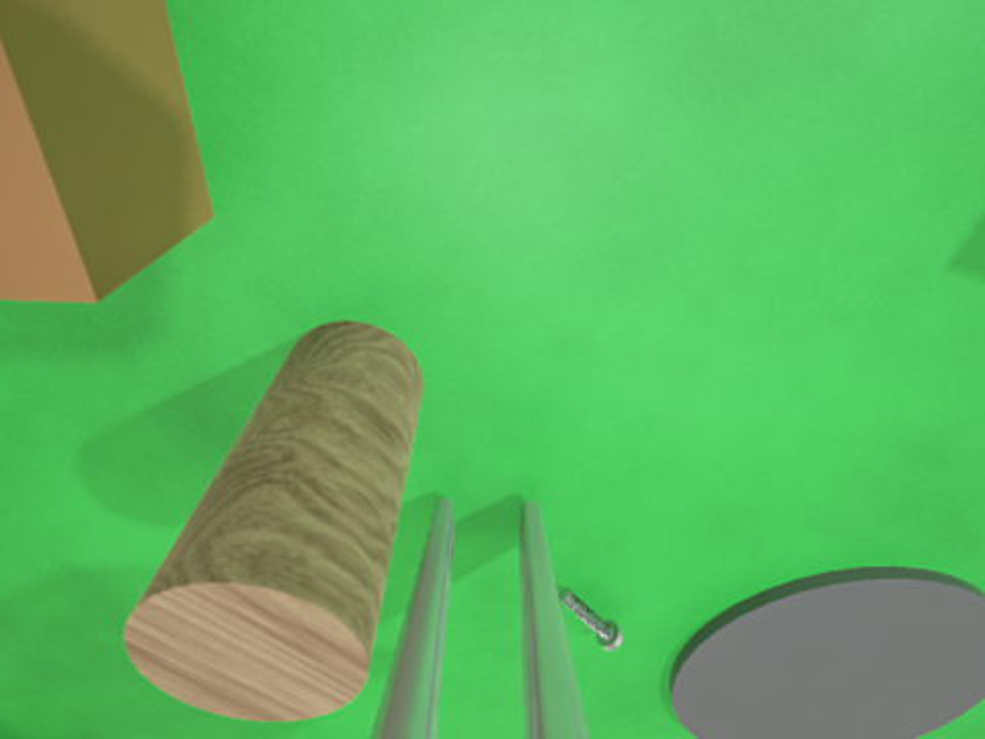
Which way, and how far, should the hand shift sideways to be centered on the coaster at (x=844, y=657)? I need it in millimetres.
right: 104 mm
Operator check: the bolt at (x=604, y=627) left or right of TCP?
right
whats the distance to the cylinder at (x=290, y=538) from the gripper fingers
I need it in millimetres.
77 mm
How far is the cube at (x=9, y=148) laterally from where the fingertips are? I need it in millimetres.
left: 51 mm
How far does the hand have to reach forward to get level with the point at (x=942, y=389)? I need it in millimetres.
5 mm
